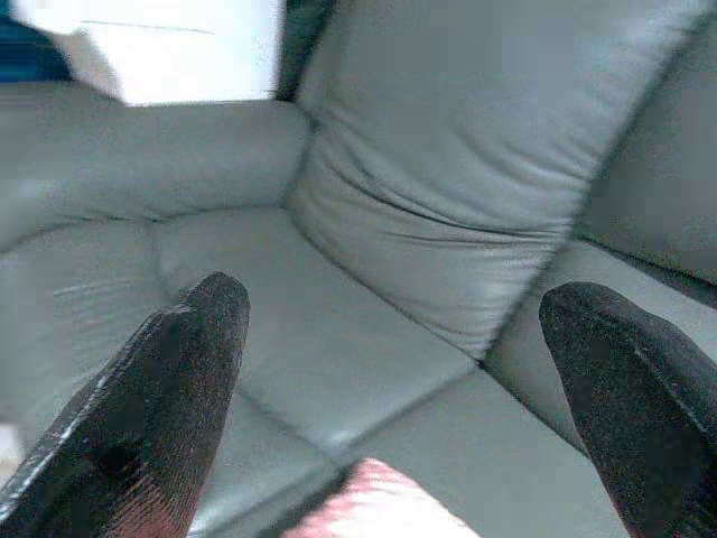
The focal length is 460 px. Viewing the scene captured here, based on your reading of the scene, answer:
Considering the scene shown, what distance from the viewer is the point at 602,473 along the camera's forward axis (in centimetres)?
8.1

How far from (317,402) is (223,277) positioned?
499 mm

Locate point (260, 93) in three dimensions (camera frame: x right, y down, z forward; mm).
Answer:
(-219, -379, 1005)

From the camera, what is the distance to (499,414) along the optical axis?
615 mm

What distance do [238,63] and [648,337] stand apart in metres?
1.00

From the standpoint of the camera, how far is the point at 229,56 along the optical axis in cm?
90.8

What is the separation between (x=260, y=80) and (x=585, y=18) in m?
0.67

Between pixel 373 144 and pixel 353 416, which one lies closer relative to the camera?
pixel 353 416

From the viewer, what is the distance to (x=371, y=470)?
0.47m

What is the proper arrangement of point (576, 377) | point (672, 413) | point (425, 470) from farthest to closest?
point (425, 470)
point (576, 377)
point (672, 413)

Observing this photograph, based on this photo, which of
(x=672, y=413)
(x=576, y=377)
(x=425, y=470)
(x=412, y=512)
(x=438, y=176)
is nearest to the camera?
(x=672, y=413)

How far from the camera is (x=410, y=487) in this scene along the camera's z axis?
0.45 m

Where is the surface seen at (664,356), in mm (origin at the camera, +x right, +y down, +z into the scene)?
(45, 13, 67)

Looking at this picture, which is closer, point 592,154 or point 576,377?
point 576,377

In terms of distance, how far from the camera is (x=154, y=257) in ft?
2.43

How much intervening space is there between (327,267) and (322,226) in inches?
3.09

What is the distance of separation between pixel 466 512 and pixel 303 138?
747mm

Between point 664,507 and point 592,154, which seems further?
point 592,154

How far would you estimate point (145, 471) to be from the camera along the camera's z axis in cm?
6.1

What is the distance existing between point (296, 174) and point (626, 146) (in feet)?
1.98

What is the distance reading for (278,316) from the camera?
2.213ft

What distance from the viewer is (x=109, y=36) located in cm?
75.0

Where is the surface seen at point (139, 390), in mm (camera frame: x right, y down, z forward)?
(-29, 17, 61)
